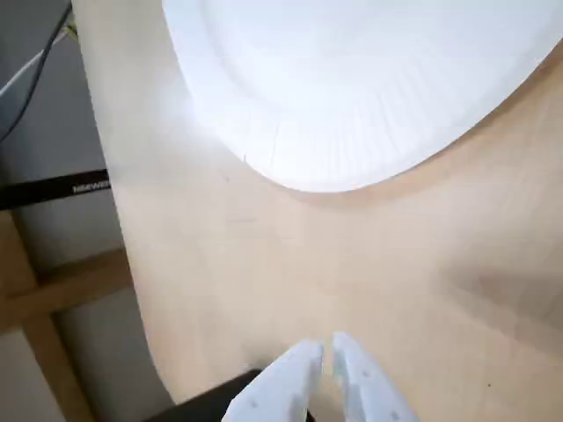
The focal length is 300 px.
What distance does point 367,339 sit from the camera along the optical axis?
14.7 cm

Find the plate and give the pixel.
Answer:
(352,150)
